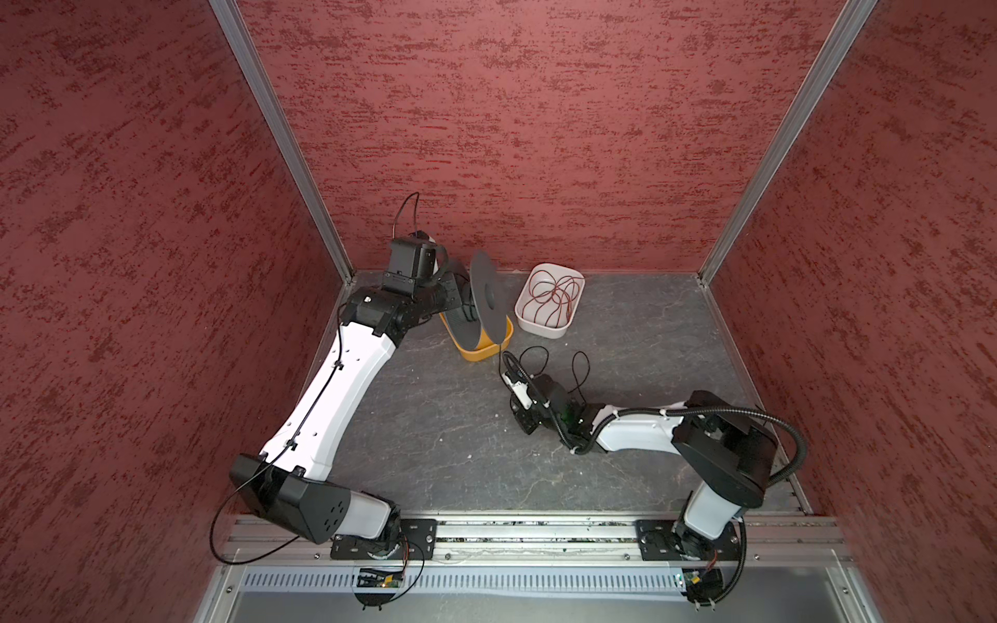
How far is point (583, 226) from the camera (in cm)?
111.7
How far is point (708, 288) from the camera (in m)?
1.27
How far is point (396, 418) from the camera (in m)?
0.93
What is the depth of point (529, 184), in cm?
101.1
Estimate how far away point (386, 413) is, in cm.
93.9
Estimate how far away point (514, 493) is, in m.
0.82
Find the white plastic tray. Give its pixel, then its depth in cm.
(550, 294), 117.9 cm
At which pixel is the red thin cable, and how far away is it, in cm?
(553, 295), 117.5 cm
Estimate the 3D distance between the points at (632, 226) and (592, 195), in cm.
17.2
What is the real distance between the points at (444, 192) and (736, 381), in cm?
94.3
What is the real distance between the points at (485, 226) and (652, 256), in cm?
54.6
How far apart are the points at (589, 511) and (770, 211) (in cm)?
86.6
